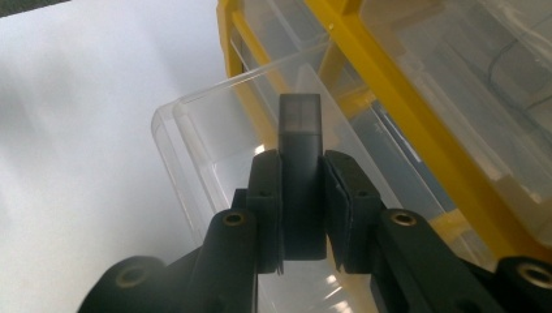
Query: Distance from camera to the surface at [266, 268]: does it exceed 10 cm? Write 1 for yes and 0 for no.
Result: 0
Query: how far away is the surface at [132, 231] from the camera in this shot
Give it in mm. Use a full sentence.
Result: In camera coordinates, the surface at [132, 231] has a depth of 288 mm.
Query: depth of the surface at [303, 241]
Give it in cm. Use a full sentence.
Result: The camera sees the surface at [303, 241] at a depth of 10.2 cm.
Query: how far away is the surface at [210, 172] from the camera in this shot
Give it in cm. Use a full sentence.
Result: From where the picture was taken, the surface at [210, 172] is about 31.2 cm away.
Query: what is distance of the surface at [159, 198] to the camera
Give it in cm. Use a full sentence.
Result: The surface at [159, 198] sits 30.1 cm from the camera.
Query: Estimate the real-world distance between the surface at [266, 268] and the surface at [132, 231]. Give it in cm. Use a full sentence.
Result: The vector from the surface at [266, 268] to the surface at [132, 231] has a length of 25.9 cm.
